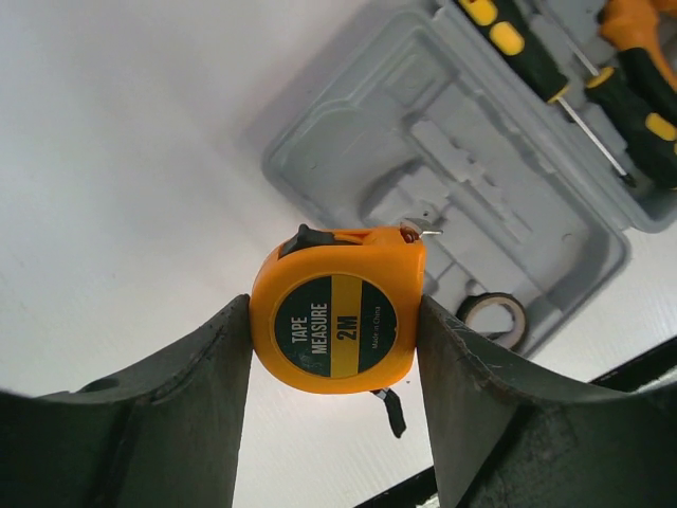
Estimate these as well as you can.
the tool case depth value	23.0 centimetres
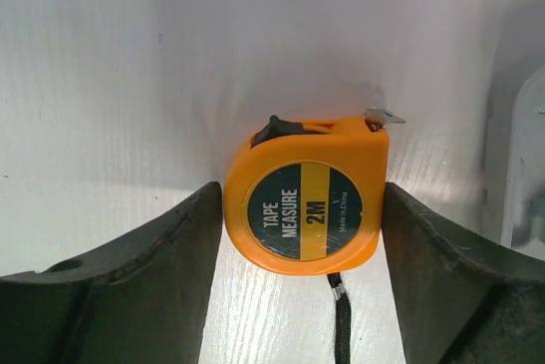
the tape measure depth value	13.0 centimetres
